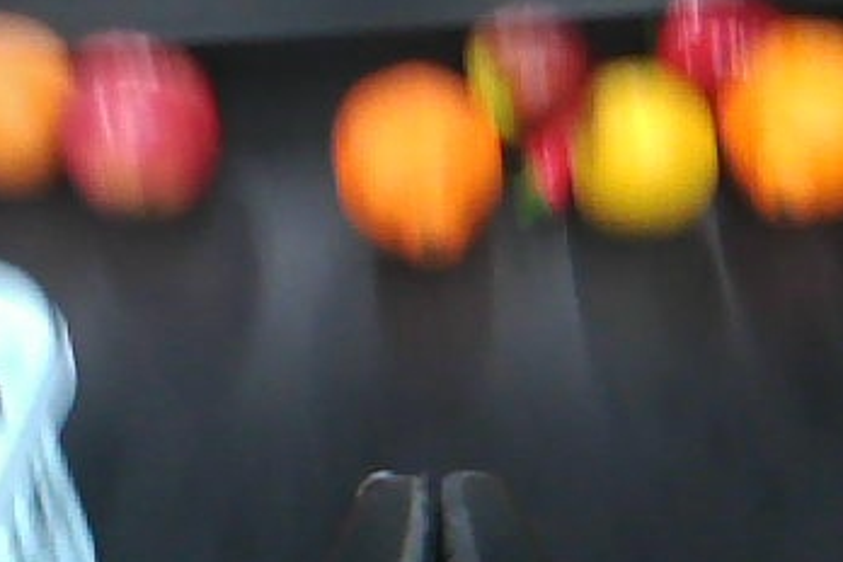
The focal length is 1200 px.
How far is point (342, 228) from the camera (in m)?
0.712
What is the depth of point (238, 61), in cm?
80.4
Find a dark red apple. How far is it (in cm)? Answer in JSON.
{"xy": [141, 119], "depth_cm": 68.7}
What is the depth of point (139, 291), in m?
0.680
